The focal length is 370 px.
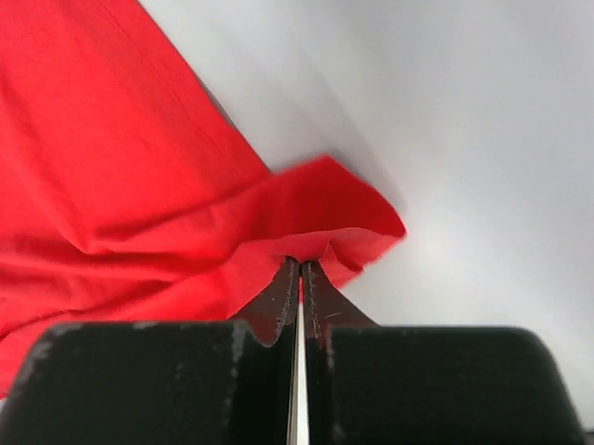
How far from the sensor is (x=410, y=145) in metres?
0.17

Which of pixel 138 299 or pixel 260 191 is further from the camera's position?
pixel 138 299

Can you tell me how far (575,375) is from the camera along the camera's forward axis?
191 mm

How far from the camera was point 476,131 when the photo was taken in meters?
0.16

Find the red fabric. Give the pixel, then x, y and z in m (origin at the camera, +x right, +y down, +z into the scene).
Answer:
(109,185), at (-0.131, -0.026, 0.257)

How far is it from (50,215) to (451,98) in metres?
0.29

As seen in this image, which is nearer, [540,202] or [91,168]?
[540,202]

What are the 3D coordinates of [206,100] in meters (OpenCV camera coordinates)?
(-0.052, -0.070, 0.212)

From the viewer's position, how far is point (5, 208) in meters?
0.30

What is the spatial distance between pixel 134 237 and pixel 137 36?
12.8 cm

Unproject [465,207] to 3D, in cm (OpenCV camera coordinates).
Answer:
(8.1, -0.7, 17.4)

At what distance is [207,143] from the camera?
0.737ft

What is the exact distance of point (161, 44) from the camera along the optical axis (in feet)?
0.67

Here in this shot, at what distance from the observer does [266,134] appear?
0.20 m

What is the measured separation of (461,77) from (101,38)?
7.88 inches

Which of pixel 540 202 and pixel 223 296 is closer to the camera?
pixel 540 202

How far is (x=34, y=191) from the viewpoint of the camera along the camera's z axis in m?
0.28

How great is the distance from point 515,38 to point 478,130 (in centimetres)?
3.7
